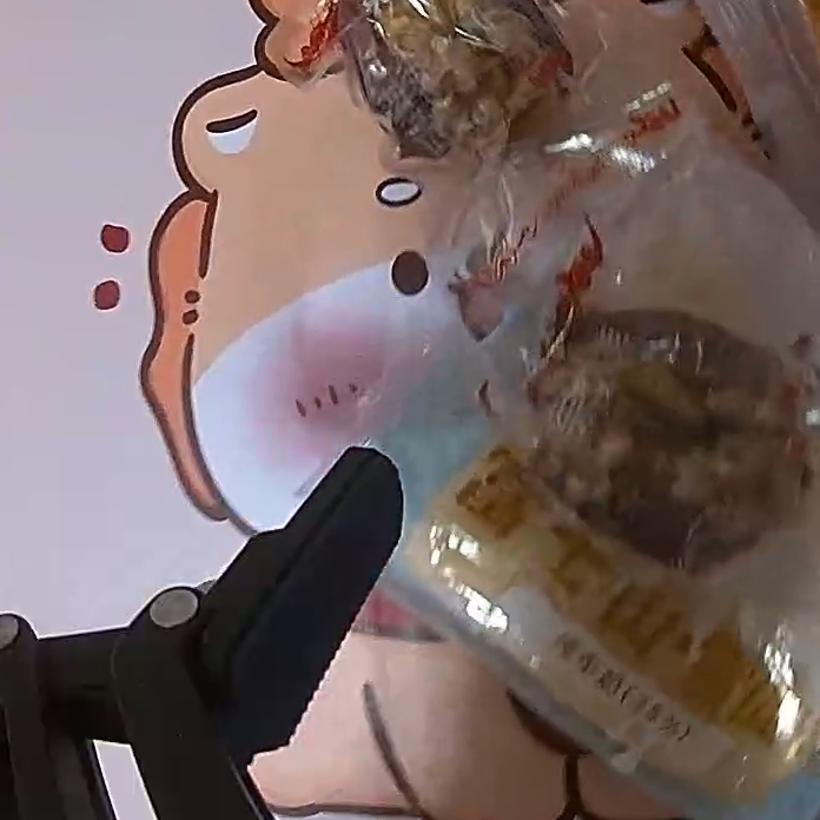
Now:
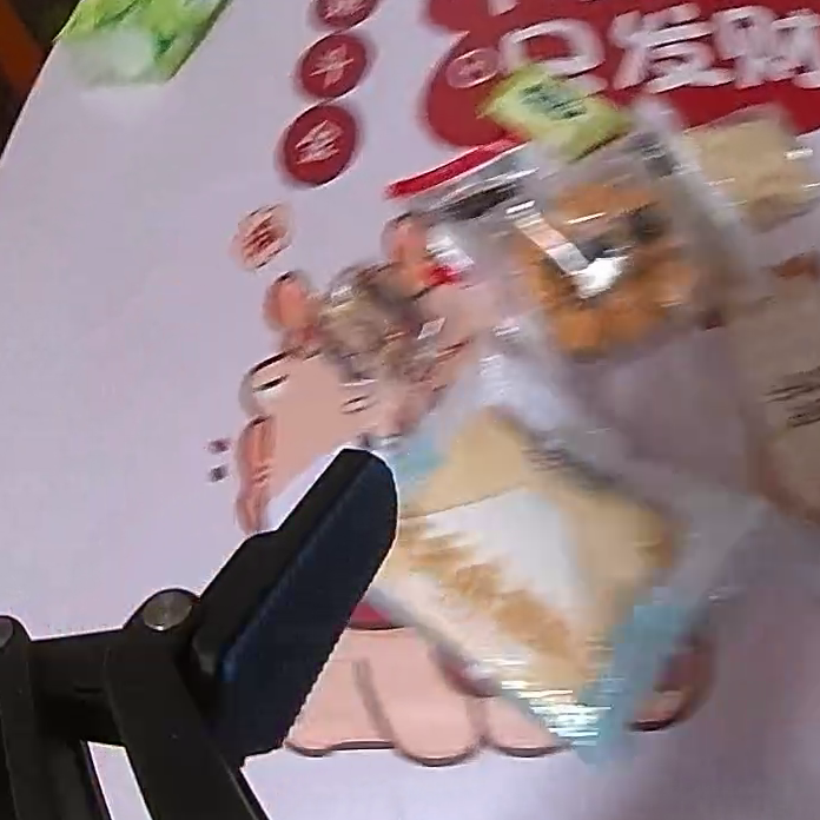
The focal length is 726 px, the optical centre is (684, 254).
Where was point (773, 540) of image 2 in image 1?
out of view
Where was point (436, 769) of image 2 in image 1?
out of view
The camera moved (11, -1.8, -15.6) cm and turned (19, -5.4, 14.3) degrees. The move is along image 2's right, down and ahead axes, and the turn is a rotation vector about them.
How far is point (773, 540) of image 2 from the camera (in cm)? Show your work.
Same point in image 1: out of view, so can't triangulate
Depth: about 30.5 cm
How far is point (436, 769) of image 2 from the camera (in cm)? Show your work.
Same point in image 1: out of view, so can't triangulate
Depth: about 23.8 cm
